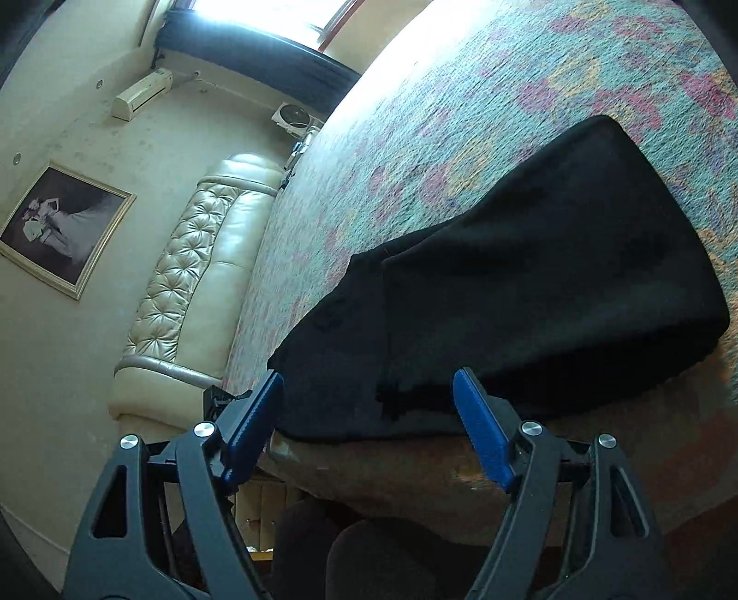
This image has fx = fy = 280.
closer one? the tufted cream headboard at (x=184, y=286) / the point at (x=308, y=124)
the tufted cream headboard at (x=184, y=286)

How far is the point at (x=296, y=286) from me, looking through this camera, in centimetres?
about 70.6 cm

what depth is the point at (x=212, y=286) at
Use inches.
about 54.9 in

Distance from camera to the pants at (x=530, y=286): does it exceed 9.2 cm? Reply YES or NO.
YES

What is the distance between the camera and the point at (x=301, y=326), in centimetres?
about 49.1 cm

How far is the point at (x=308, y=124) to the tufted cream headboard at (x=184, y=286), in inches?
about 84.6 in

